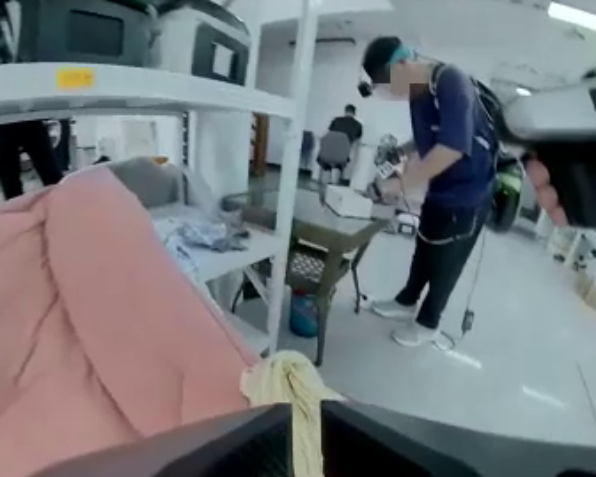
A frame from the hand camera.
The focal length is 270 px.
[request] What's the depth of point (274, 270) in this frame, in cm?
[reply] Roughly 94.4 cm.
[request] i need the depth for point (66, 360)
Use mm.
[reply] Roughly 260 mm.
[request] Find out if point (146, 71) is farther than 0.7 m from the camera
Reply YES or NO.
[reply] NO.
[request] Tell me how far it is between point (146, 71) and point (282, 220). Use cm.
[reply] Roughly 58.5 cm.
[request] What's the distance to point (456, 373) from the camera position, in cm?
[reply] Roughly 124.0 cm.
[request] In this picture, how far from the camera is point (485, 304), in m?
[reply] Roughly 1.906 m.
